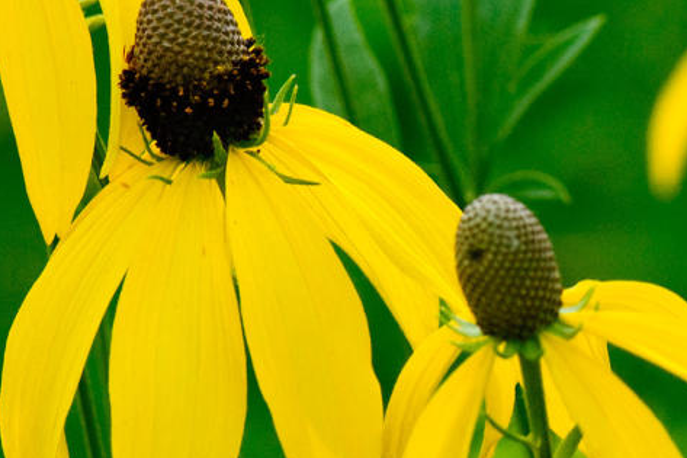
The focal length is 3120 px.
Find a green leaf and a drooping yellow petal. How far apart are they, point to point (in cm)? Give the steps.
Green leaf: at (356, 74), depth ≈ 36.9 cm
Drooping yellow petal: at (175, 386), depth ≈ 29.1 cm
Gap across the image ≈ 2.9 cm
Depth gap = 36.9 - 29.1 = 7.8 cm
Straight-line distance = √(gap across the image² + depth gap²) = √(2.9² + 7.8²) = 8.3 cm
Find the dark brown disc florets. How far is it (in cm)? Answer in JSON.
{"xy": [193, 71], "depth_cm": 30.3}
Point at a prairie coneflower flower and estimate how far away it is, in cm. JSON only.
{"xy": [218, 292], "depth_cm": 29.7}
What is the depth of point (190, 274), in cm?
29.8
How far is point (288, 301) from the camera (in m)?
0.296
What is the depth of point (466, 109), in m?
0.381
